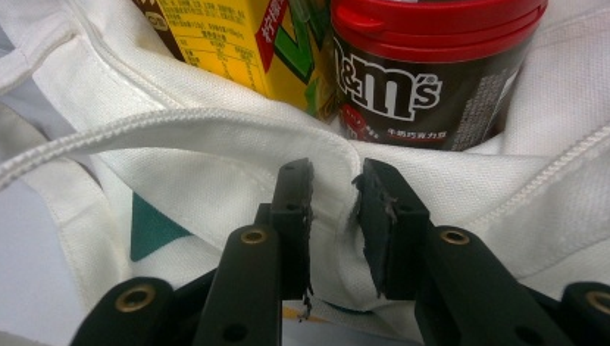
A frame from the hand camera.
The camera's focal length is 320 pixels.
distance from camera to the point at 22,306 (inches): 5.0
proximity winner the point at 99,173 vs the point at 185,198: point at 185,198
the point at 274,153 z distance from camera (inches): 3.6
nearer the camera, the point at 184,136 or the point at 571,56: point at 184,136
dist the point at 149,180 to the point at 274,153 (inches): 1.5
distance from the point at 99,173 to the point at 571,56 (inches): 7.7
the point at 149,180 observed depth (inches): 3.7
